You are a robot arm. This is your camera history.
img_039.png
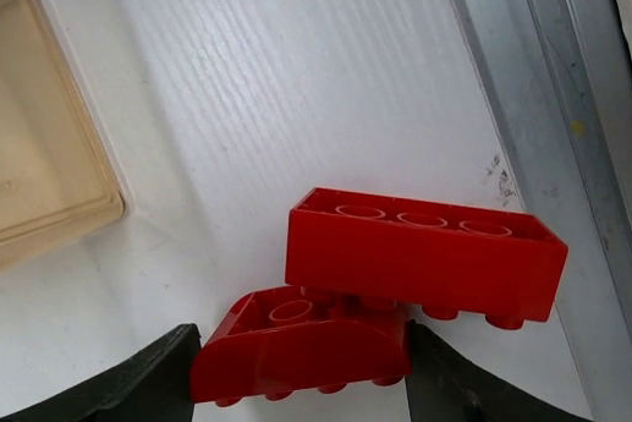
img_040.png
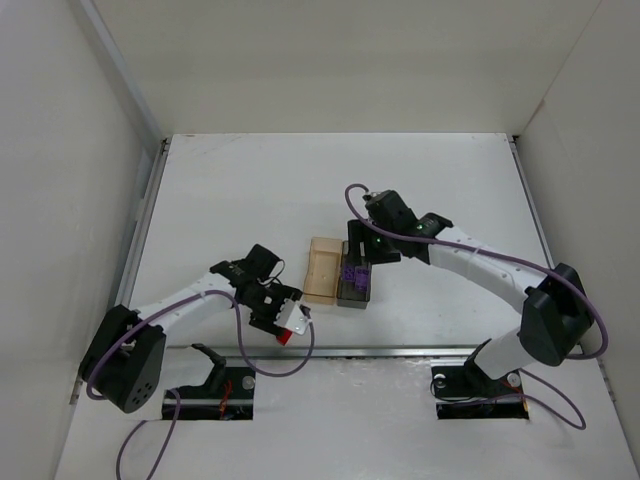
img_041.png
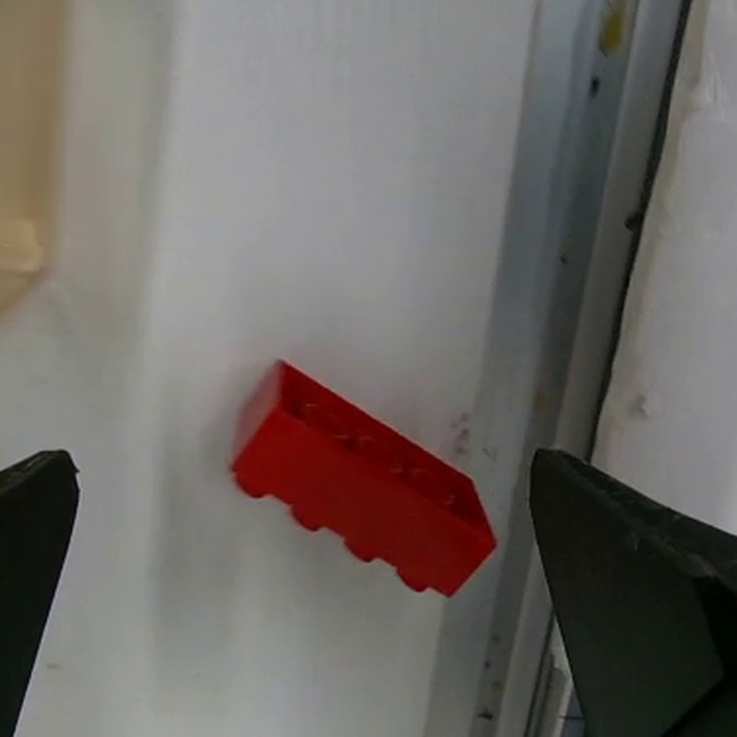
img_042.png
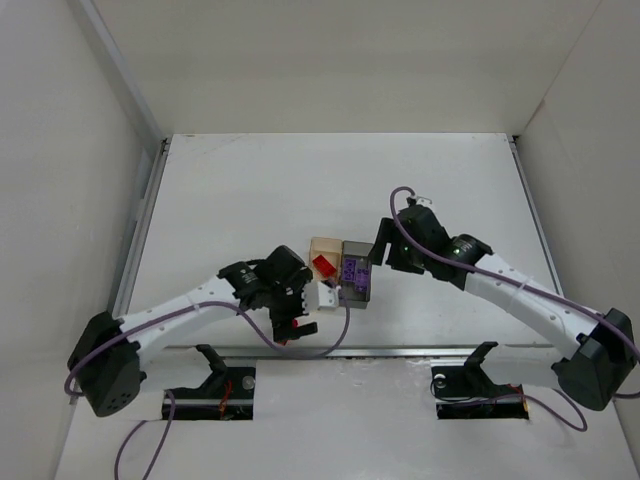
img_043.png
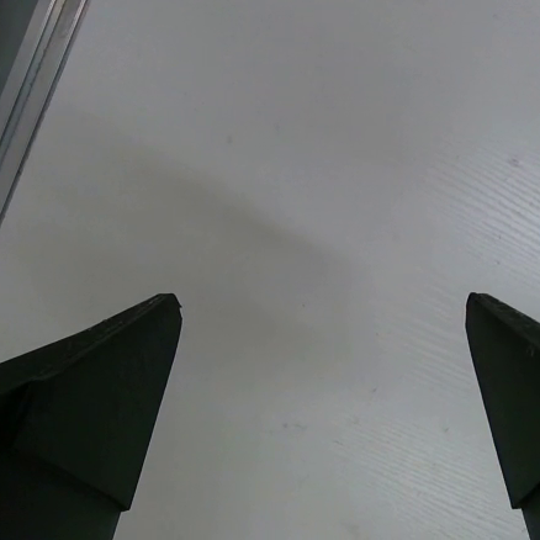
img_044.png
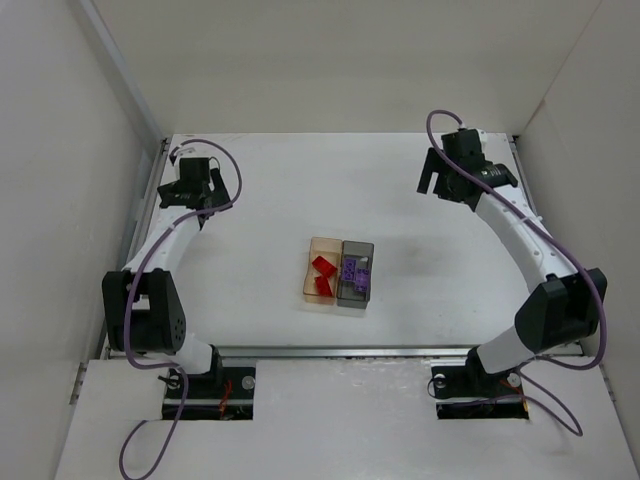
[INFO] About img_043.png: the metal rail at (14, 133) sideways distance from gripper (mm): left 181
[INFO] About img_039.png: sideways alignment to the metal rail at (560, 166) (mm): right 78
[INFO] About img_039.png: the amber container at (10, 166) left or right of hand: left
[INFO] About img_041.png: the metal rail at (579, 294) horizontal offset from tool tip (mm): right 73
